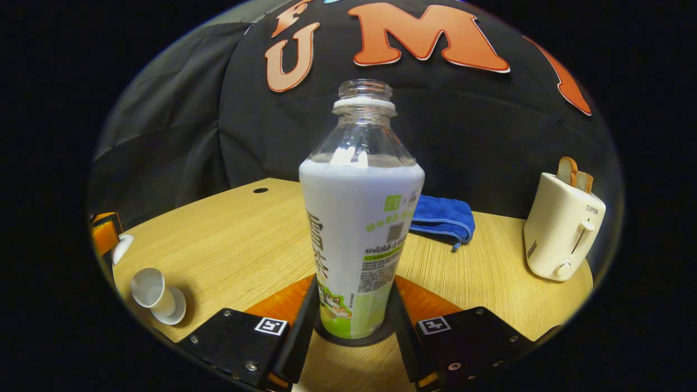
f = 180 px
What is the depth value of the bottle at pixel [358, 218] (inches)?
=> about 2.6 in
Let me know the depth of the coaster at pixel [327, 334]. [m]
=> about 0.111 m
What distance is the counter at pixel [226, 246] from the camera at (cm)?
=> about 25.6 cm
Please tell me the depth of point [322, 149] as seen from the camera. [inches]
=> about 2.9 in
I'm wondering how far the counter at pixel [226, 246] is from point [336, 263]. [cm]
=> about 28.7 cm
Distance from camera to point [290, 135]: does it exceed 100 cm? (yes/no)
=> no
